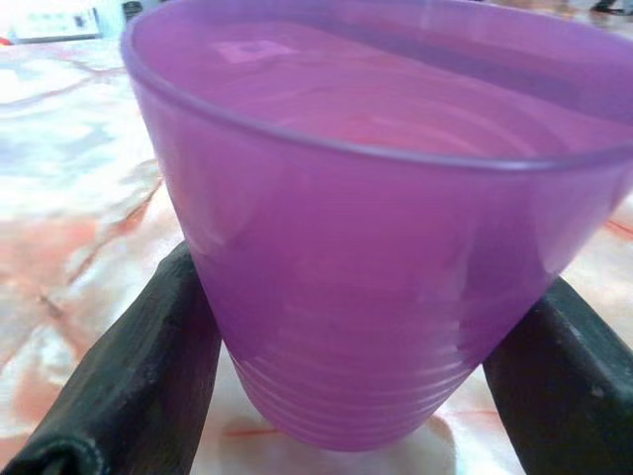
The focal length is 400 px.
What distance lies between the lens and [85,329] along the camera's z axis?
0.138 meters

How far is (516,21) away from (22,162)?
0.908 feet

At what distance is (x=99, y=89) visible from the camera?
0.365 metres

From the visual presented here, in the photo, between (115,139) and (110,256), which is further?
(115,139)

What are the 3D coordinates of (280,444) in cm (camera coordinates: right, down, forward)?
(-1.0, 5.2, 10.1)

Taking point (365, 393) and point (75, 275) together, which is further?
point (75, 275)

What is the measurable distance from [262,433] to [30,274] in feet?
0.405

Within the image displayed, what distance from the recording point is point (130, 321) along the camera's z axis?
0.201 feet

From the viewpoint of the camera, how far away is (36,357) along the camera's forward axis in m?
0.128

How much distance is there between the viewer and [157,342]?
0.059 m

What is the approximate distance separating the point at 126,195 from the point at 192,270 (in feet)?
0.539

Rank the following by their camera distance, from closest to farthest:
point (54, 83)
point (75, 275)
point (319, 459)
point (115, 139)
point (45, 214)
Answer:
point (319, 459) < point (75, 275) < point (45, 214) < point (115, 139) < point (54, 83)

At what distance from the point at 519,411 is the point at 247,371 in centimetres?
5.1

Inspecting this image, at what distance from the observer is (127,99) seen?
1.125ft

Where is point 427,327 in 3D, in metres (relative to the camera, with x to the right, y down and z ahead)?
(0.015, 0.012, 0.055)

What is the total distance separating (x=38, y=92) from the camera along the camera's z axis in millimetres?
356

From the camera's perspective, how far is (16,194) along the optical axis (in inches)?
8.33

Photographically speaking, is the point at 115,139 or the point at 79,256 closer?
the point at 79,256

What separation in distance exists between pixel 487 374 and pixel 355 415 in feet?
0.103

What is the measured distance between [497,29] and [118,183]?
208mm

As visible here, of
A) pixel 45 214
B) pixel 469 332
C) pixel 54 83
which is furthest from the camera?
pixel 54 83

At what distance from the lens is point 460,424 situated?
110mm

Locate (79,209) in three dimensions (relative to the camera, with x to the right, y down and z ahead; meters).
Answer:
(-0.123, -0.014, 0.201)
